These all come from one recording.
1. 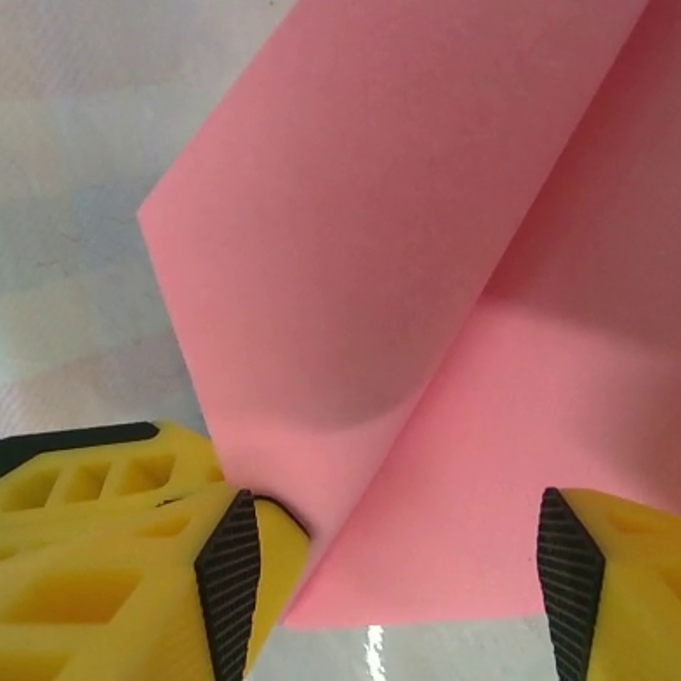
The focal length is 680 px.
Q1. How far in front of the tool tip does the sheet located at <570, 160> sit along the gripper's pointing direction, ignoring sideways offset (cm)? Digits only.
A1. 2.3

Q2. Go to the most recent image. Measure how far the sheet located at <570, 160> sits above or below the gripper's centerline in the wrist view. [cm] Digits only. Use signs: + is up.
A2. 4.4

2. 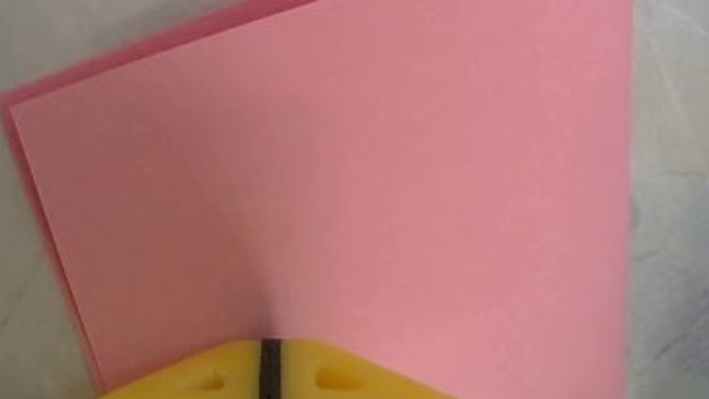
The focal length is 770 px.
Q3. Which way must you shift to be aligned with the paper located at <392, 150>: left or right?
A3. right

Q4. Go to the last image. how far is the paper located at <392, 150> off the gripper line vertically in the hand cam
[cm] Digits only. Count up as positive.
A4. 2.4

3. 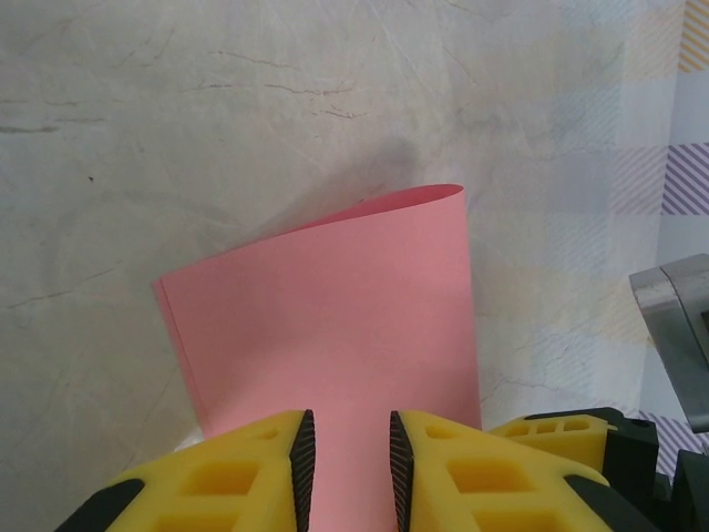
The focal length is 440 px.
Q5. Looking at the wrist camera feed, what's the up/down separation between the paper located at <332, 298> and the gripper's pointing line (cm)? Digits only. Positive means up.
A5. 1.6

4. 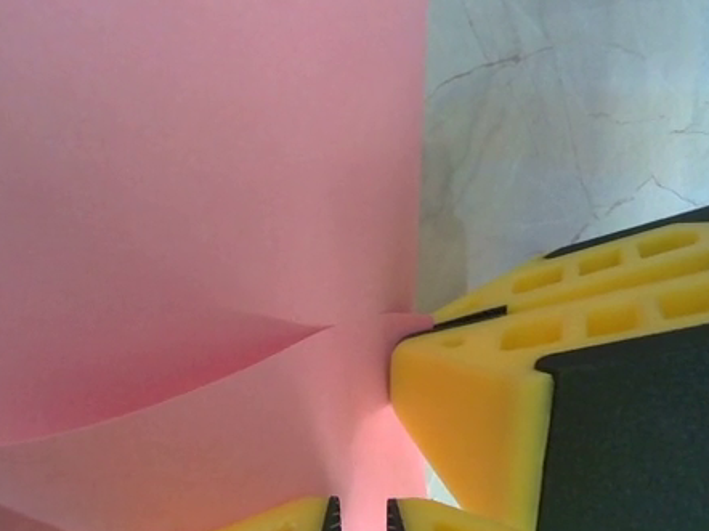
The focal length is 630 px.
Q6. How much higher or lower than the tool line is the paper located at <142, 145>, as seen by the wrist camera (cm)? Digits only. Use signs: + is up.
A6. 5.4

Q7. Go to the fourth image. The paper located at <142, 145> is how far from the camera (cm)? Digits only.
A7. 8.0

